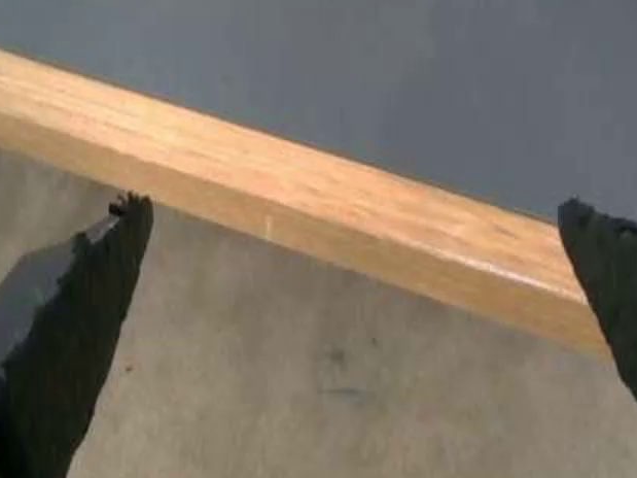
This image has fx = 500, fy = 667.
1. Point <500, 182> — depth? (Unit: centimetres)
23.6 centimetres
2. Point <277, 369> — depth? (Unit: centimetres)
102.2 centimetres
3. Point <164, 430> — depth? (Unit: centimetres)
97.4 centimetres
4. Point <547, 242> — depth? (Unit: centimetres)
22.3 centimetres
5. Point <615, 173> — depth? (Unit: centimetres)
23.7 centimetres
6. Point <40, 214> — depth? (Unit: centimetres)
117.3 centimetres
